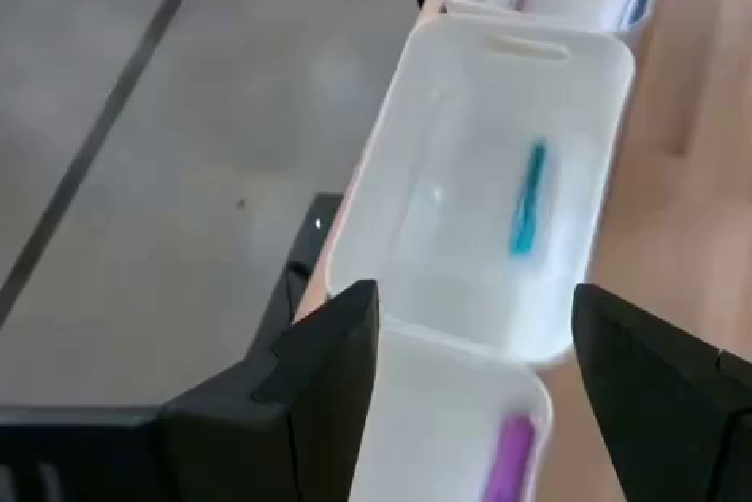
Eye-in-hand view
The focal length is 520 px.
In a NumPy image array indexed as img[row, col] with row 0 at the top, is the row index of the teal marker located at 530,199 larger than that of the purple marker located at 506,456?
no
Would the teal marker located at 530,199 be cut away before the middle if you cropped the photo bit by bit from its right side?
yes
